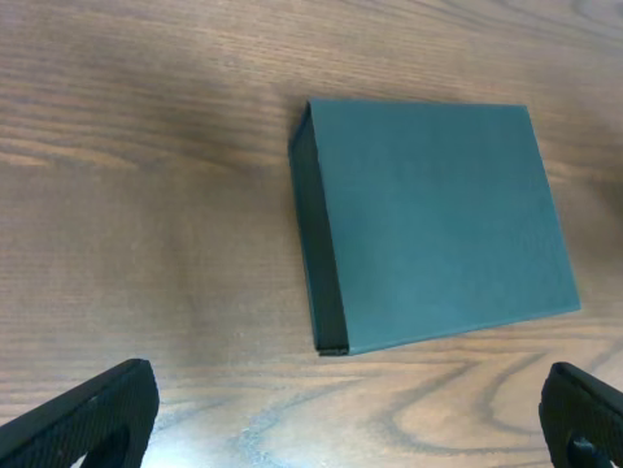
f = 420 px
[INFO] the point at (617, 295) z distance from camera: 43.5 cm
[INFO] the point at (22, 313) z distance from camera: 30.4 cm
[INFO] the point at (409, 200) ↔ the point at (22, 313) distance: 28.1 cm
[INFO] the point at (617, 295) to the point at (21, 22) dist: 62.2 cm
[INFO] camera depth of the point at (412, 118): 32.5 cm
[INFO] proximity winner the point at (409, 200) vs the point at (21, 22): the point at (409, 200)
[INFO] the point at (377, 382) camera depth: 34.9 cm
